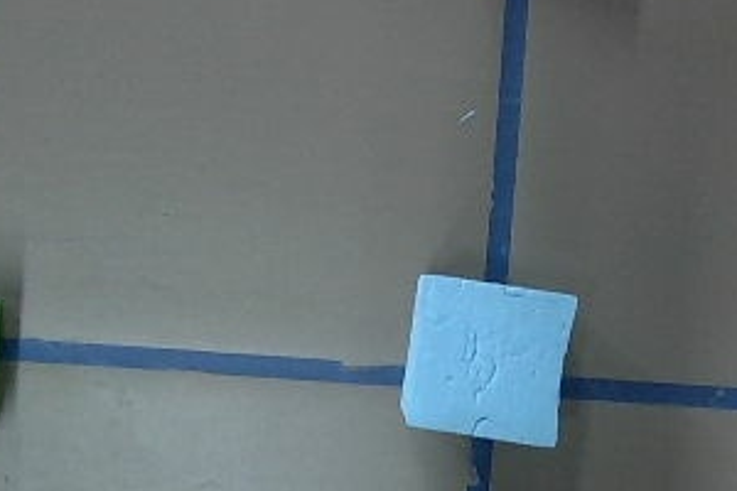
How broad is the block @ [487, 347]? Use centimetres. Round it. 6 centimetres.
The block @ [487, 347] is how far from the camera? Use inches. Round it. 17 inches.
